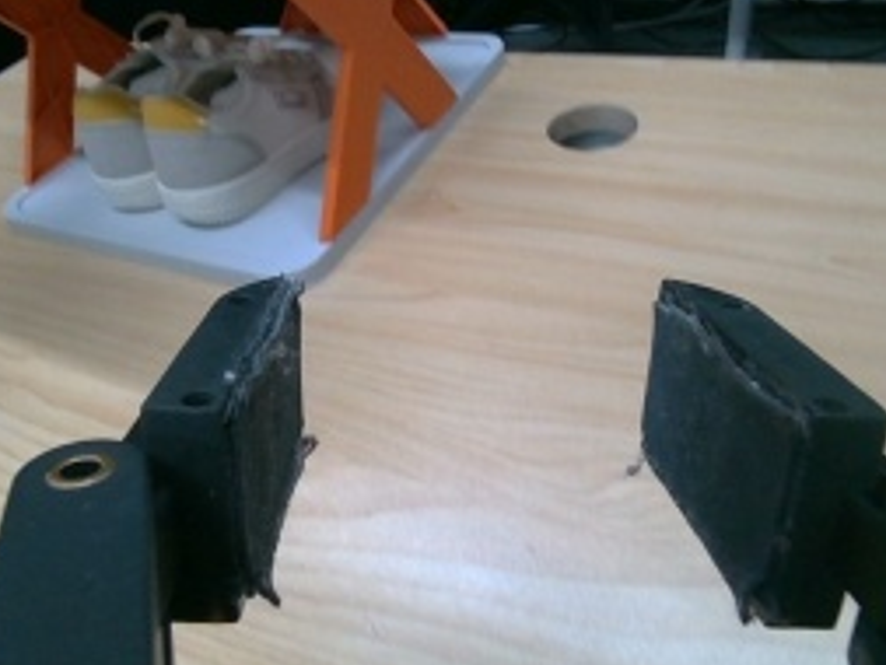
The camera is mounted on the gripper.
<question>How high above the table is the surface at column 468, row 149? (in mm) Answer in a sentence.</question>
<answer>Measured up from the table, the surface at column 468, row 149 is at 0 mm.</answer>
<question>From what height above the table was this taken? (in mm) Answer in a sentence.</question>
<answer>The camera is 227 mm above the table.</answer>
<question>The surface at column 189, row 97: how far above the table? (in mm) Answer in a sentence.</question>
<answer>Relative to the table, the height of the surface at column 189, row 97 is 73 mm.</answer>
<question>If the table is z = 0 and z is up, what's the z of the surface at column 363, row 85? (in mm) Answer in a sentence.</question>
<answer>Measured up from the table, the surface at column 363, row 85 is at 67 mm.</answer>
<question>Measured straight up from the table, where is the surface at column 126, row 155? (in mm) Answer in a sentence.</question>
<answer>Relative to the table, the height of the surface at column 126, row 155 is 43 mm.</answer>
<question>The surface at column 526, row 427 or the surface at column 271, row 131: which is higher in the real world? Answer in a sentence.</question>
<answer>The one that's higher is the surface at column 271, row 131.</answer>
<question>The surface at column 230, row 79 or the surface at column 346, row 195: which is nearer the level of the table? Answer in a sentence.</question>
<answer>Of the surface at column 230, row 79 and the surface at column 346, row 195, the surface at column 346, row 195 is lower.</answer>
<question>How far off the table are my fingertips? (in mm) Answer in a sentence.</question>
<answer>To bring its tips level with the table, the hand must descend 146 mm.</answer>
